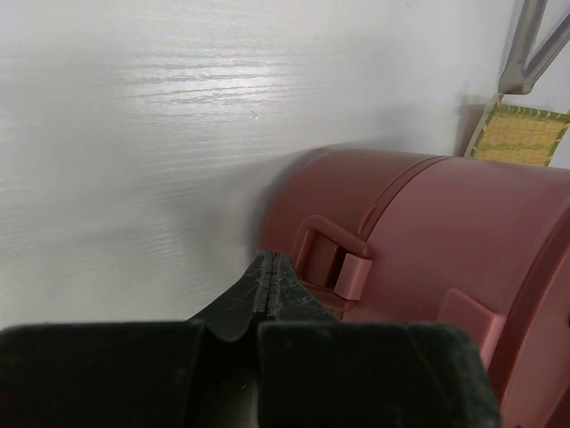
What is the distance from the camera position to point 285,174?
23.7 centimetres

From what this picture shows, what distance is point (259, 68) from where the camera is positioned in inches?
8.12

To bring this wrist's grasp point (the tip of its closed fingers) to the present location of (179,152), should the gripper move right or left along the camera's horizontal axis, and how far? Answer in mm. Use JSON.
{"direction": "left", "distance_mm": 54}

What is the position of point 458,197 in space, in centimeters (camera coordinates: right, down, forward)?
(7.3, -0.9, 14.8)

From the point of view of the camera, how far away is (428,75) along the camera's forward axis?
11.70 inches

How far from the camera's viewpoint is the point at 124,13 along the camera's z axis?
0.528ft

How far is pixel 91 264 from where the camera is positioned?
180 mm

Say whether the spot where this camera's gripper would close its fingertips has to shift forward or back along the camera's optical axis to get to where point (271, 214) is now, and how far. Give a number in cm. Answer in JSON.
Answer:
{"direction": "forward", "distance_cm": 7.5}

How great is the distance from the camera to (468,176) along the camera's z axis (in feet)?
0.510

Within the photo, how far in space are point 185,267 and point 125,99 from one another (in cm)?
9.9

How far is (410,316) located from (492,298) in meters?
0.032

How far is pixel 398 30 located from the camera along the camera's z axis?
264mm

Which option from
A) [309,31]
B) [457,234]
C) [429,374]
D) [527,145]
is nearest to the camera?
[429,374]

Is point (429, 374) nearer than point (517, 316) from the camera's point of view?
Yes

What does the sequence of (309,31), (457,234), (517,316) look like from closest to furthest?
(517,316), (457,234), (309,31)

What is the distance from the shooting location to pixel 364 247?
0.158 meters

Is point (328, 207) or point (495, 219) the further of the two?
point (328, 207)

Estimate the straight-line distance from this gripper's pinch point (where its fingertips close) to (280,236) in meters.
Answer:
0.062

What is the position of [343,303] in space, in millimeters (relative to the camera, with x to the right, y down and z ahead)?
(26, 39, 159)

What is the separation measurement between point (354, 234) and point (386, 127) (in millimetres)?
152

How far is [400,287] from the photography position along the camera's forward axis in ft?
0.478

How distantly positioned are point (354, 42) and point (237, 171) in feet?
0.413

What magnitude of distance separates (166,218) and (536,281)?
173 millimetres

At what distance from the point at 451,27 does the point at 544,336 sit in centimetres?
27.9

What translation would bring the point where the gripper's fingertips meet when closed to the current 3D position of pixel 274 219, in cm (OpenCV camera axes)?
(-0.2, -1.6, 7.0)

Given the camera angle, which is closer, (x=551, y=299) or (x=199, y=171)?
(x=551, y=299)

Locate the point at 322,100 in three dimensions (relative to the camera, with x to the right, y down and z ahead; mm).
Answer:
(24, -82, 239)
